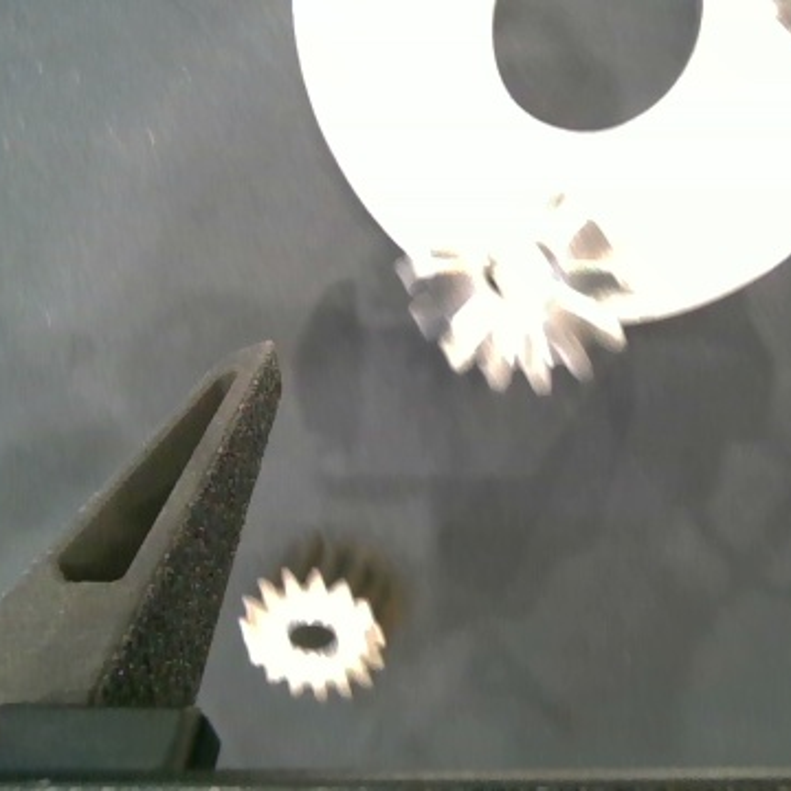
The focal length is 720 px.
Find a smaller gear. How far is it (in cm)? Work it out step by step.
Location: (313, 636)
Edges: (242, 634), (383, 634)
Size in the image = 383 - 242 = 141 px
Real size ~ 4.1 cm
Distance from the camera = focal length * real size / size in the image = 720 * 4.1 / 141 = 20.9 cm
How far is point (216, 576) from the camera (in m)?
0.097
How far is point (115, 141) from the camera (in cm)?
18.1
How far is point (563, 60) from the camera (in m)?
0.165
